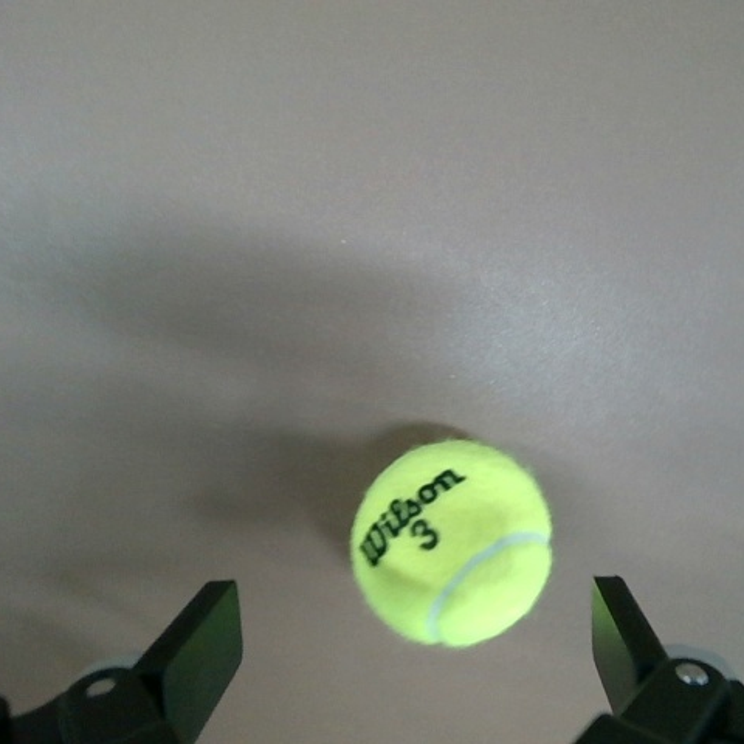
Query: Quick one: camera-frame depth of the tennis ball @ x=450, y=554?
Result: 18 cm
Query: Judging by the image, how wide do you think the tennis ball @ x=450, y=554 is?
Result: 6 cm
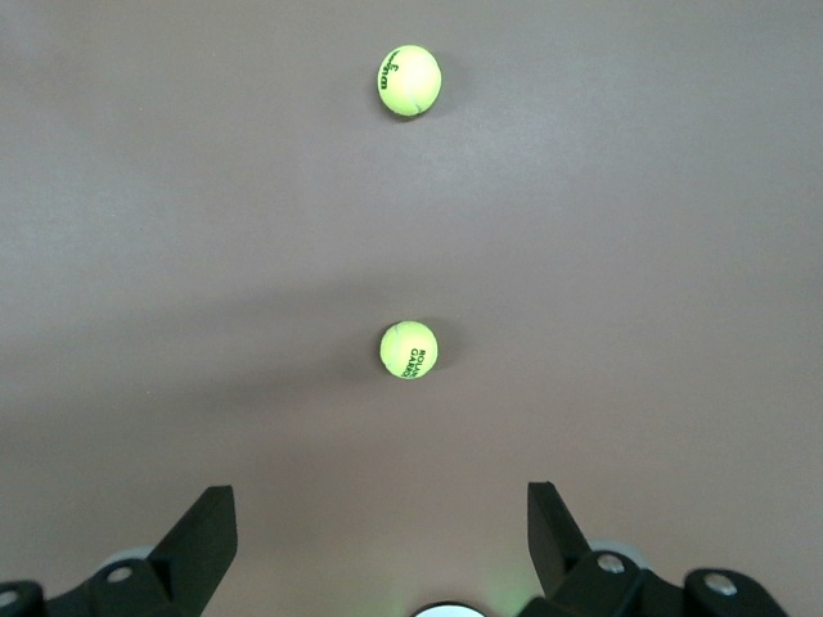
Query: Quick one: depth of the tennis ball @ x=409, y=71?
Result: 51 cm
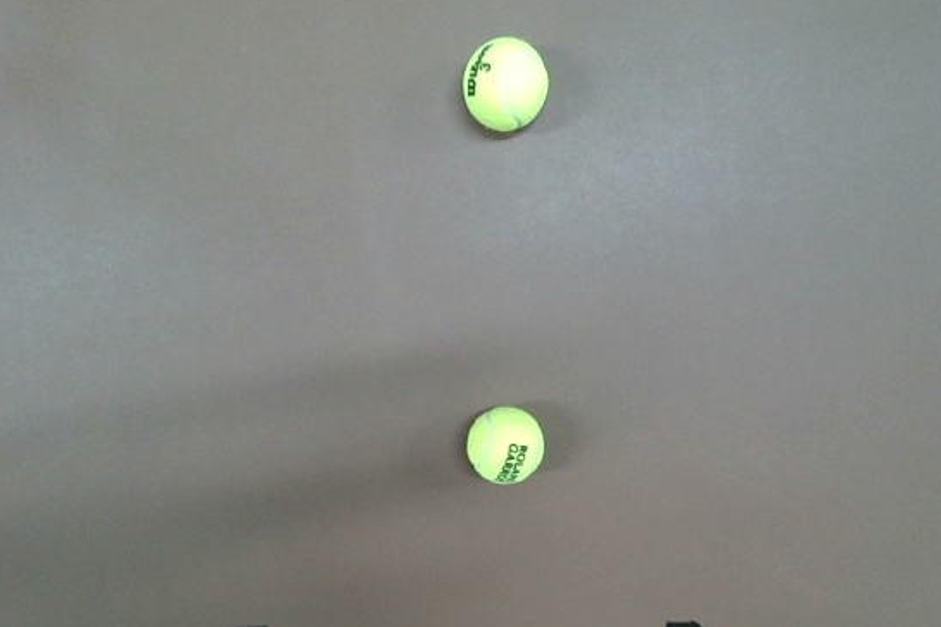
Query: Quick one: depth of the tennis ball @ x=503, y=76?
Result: 51 cm
